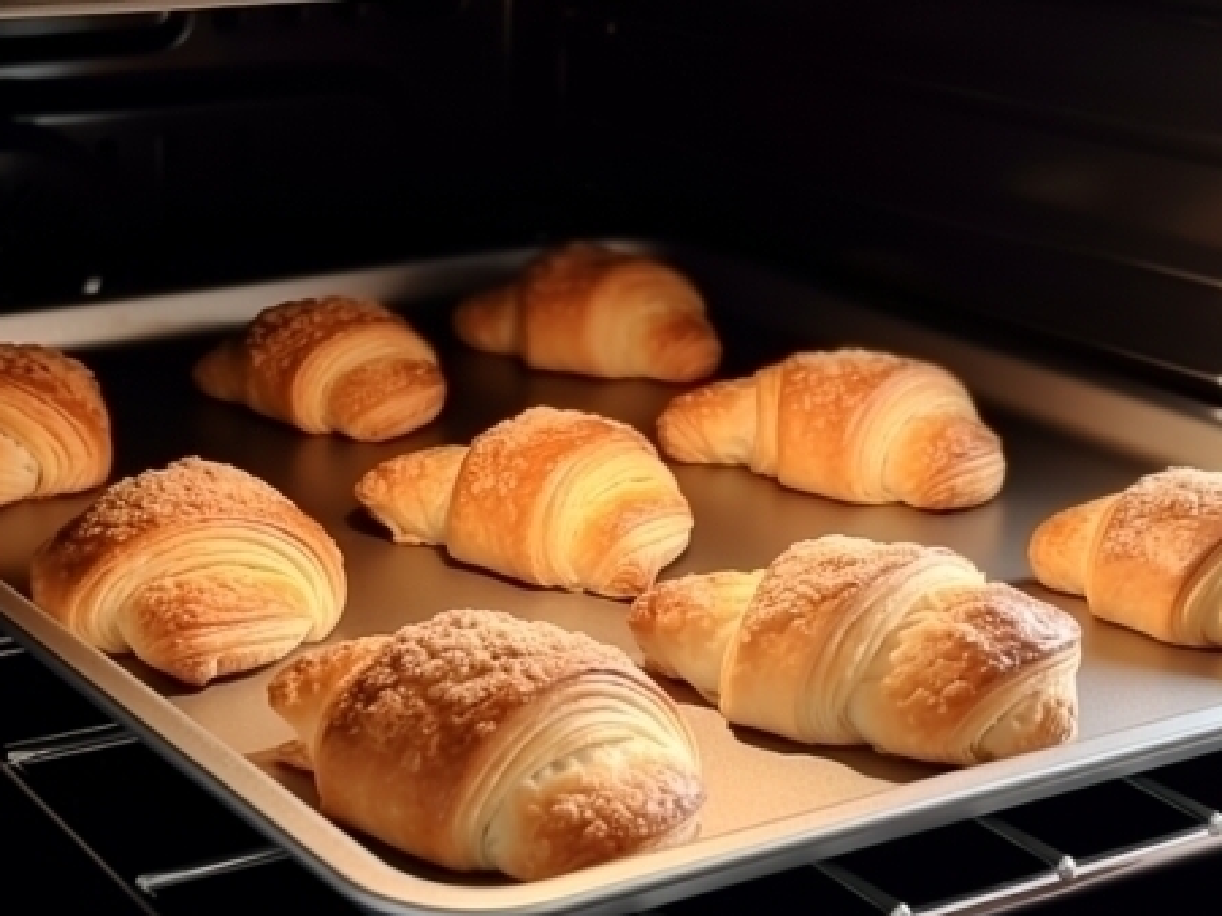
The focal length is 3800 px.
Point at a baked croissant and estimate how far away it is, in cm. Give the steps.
Position in the image: (868, 651)
Edge pixels: (629, 619), (1074, 678)
Apparent span = √((1074 - 629)² + (678 - 619)²) = 449 px
Real span ≈ 11.5 cm
Distance = focal length × real span / apparent span = 3800 × 11.5 / 449 = 97.3 cm
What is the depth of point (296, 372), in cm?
122.8
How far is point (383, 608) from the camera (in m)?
1.094
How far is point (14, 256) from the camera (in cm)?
128.5
